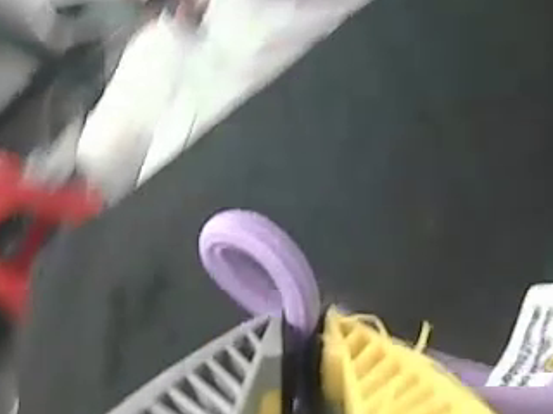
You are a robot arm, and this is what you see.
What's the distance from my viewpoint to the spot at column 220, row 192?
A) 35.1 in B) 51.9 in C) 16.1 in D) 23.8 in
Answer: D)
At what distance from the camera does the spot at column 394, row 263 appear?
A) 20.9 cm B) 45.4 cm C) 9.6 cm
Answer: B)
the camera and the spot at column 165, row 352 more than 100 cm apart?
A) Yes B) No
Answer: B)
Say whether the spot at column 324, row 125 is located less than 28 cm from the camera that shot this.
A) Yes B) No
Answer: B)
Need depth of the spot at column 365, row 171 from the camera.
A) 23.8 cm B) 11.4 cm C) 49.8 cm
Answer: C)
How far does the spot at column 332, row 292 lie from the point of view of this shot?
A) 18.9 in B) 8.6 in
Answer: A)
